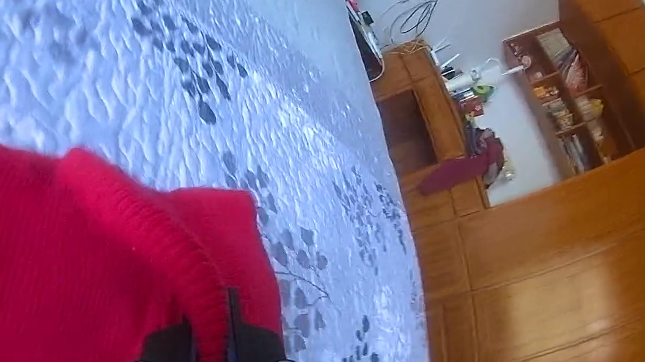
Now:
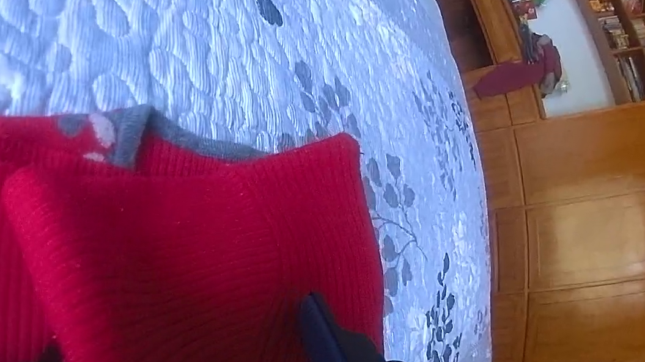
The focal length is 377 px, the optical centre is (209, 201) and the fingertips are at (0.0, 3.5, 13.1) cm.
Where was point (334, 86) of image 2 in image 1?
[256, 172]
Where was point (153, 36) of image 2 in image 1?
[122, 124]
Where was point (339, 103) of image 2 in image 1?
[259, 185]
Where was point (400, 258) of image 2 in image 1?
[312, 308]
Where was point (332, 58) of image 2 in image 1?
[256, 152]
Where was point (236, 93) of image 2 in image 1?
[175, 168]
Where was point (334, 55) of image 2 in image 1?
[258, 149]
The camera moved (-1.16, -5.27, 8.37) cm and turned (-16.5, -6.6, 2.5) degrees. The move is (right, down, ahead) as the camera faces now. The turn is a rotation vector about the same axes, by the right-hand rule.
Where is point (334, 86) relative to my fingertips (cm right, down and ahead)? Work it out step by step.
In image 1: (256, 172)
Lens distortion: too large to triangulate
Depth ≈ 29.2 cm
Right of the camera ≈ 10.5 cm
Down from the camera ≈ -9.7 cm
From the fingertips = (right, down, depth) - fingertips = (10.5, -9.7, 29.2) - (0.0, 3.5, 13.1) = (10.5, -13.2, 16.1) cm
Between the fingers? no
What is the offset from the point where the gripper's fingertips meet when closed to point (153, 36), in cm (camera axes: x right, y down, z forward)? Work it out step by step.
In image 1: (122, 124)
Lens distortion: too large to triangulate
Depth ≈ 17.6 cm
Right of the camera ≈ -2.8 cm
Down from the camera ≈ -8.3 cm
From the fingertips = (right, down, depth) - fingertips = (-2.8, -8.3, 17.6) - (0.0, 3.5, 13.1) = (-2.8, -11.8, 4.5) cm
Between the fingers? no
